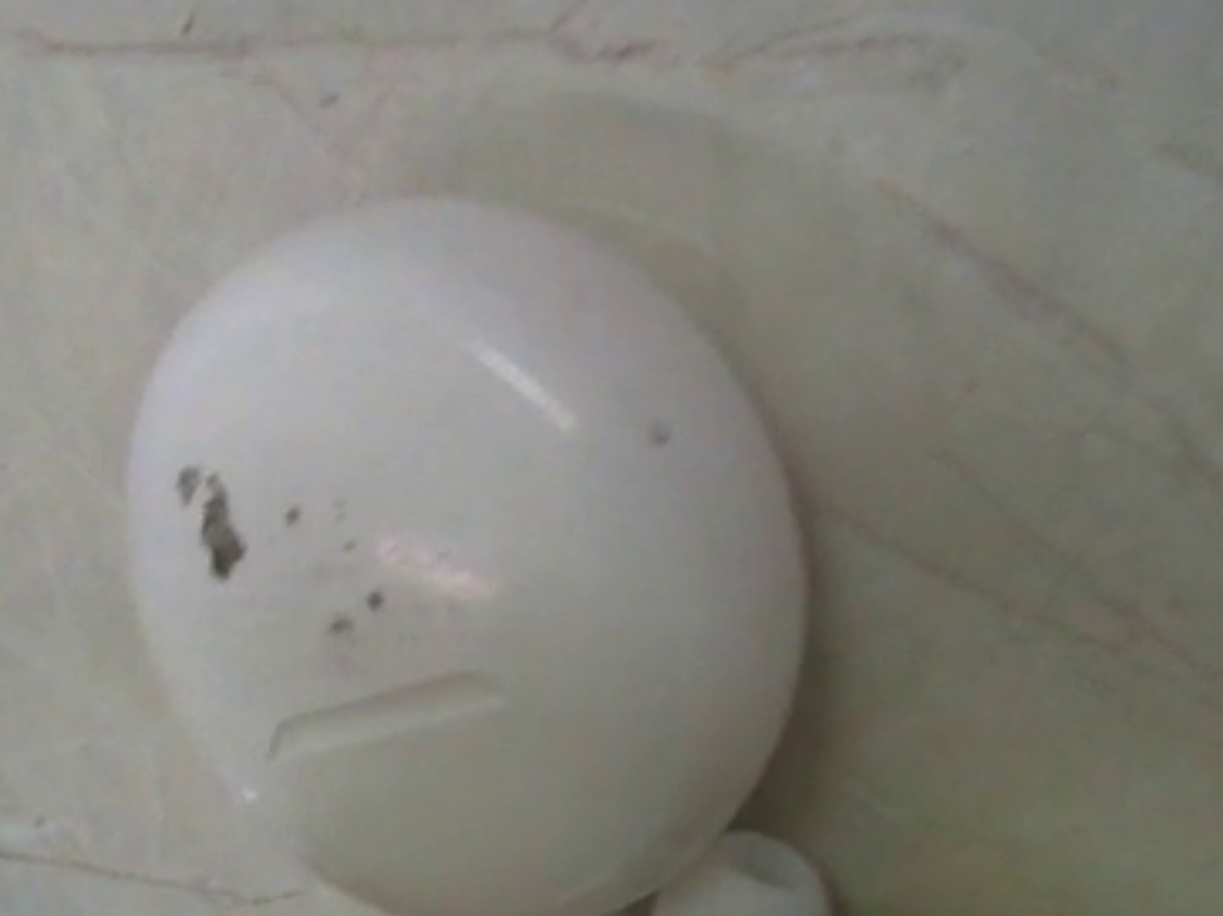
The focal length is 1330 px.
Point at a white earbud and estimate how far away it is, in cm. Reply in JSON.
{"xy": [469, 570], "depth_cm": 7.6}
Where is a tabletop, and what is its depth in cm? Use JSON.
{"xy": [1153, 190], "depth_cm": 7.0}
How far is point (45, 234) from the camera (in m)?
0.12
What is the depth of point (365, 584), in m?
0.08
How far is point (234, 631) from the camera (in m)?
0.09
